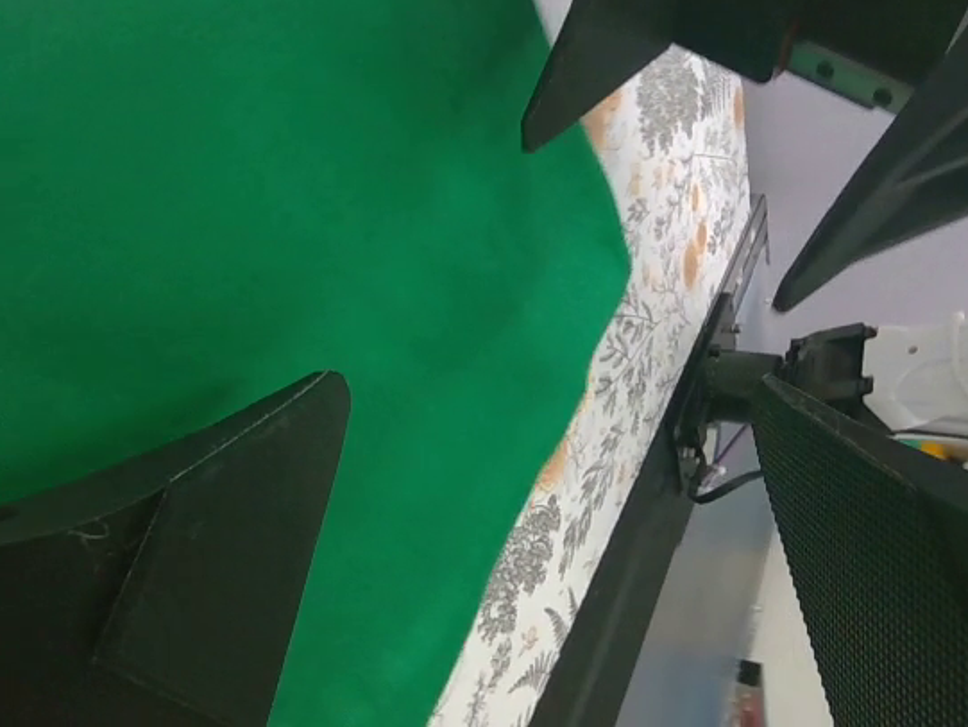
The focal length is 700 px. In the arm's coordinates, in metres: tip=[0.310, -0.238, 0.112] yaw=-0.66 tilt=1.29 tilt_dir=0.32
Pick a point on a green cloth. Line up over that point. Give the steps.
Green cloth: pixel (263, 181)
Where the gripper would land: (295, 377)
Gap right in the image ≈ -0.017 m
Gap up in the image ≈ 0.048 m
Image right, in the arm's axes = (cos(yaw), sin(yaw)) = (cos(-0.66), sin(-0.66)) = (0.790, -0.613)
Image up, in the arm's axes = (-sin(yaw), cos(yaw)) = (0.613, 0.790)
Move = gap right * image right + gap up * image up = -0.017 * (0.790, -0.613) + 0.048 * (0.613, 0.790) = (0.016, 0.048) m
New position = tip + move = (0.310, -0.238) + (0.016, 0.048) = (0.326, -0.190) m
Distance to move = sqrt(0.016^2 + 0.048^2) = 0.051 m
Lined up to begin with (within 0.02 m)? 0.051 >= 0.02, so no
